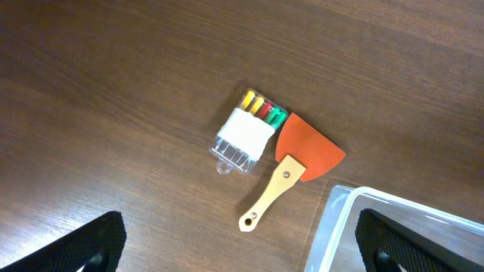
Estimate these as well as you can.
How much distance separates the camera from the wooden handle at [290, 170] (mm)? No need to be exact. Around 356mm.
left or right for the wooden handle at [290, 170] Right.
